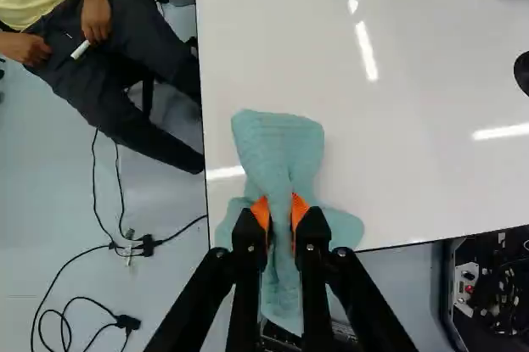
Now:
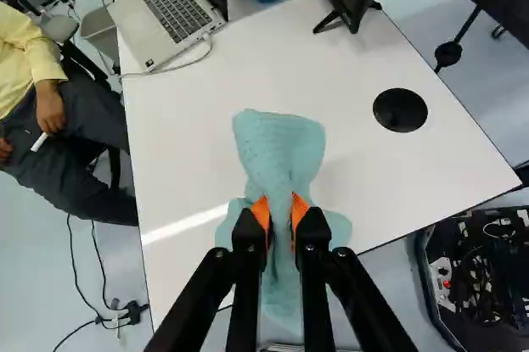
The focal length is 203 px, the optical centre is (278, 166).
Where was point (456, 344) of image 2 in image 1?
[461, 348]
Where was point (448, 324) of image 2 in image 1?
[459, 327]
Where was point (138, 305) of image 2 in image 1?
[153, 240]
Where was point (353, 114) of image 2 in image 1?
[491, 68]
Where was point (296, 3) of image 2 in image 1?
out of view
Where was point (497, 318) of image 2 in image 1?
[514, 332]
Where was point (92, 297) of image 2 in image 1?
[108, 223]
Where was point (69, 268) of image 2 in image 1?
[89, 192]
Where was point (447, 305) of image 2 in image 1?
[463, 309]
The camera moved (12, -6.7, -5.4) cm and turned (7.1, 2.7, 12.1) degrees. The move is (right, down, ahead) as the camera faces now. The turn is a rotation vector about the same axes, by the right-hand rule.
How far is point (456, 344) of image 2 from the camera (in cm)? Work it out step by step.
In image 1: (461, 348)
Lens distortion: too large to triangulate
Estimated depth: about 75.0 cm
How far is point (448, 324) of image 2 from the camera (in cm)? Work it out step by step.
In image 1: (459, 327)
Lens distortion: too large to triangulate
Estimated depth: about 75.3 cm
